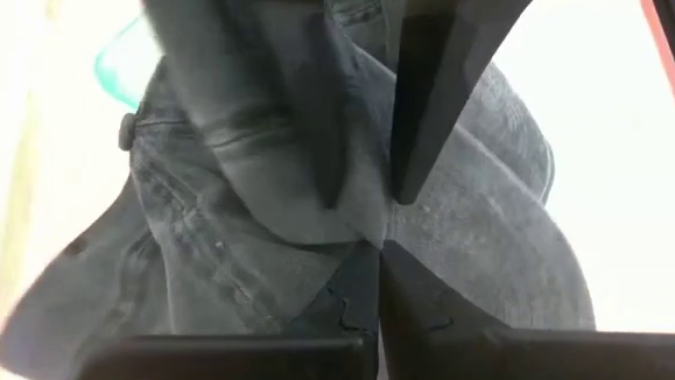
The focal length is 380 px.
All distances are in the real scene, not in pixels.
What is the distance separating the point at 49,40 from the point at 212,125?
0.22 meters

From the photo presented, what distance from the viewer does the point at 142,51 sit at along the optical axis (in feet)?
0.86

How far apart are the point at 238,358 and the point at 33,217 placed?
24.8 centimetres

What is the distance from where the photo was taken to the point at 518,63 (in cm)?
32.2

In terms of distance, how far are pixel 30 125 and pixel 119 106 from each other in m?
0.05

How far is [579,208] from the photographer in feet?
0.94

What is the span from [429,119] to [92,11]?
0.911 ft

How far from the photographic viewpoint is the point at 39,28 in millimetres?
254

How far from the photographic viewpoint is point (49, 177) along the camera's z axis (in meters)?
0.23

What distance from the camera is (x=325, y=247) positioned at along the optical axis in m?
0.12

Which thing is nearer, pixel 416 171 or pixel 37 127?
pixel 416 171

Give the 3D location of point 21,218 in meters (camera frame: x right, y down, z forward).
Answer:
(-0.181, 0.016, 0.216)

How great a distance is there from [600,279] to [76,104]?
38.0 centimetres

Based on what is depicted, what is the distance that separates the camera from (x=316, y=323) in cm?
6.0

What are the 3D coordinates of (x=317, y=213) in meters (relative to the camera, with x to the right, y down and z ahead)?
(-0.006, 0.008, 0.119)

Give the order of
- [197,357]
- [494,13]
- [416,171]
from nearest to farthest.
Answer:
[197,357], [494,13], [416,171]

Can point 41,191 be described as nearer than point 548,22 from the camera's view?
Yes

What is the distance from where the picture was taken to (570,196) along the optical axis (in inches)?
11.34

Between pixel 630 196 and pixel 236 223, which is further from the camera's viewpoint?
pixel 630 196

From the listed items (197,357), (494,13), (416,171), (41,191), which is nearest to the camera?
(197,357)

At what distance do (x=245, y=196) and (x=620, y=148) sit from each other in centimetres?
33.3

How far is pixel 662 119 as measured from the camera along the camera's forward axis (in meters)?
0.33

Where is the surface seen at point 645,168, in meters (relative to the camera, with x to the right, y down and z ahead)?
(0.258, -0.018, 0.310)
